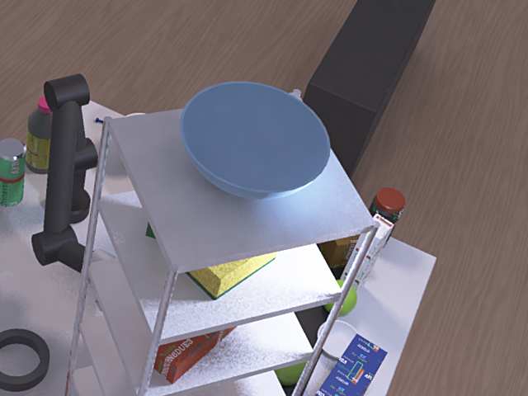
### If I'm looking through this camera, how far away is point [372, 256]?
Looking through the camera, point [372, 256] is about 1.79 meters away.

### Looking at this photo, what's the depth of the bowl @ [254, 139]?
From where the picture was taken, the bowl @ [254, 139] is about 1.14 meters away.

### Estimate how far from the lens the bottle @ [39, 139] is.
In this image, the depth of the bottle @ [39, 139] is roughly 1.85 meters.

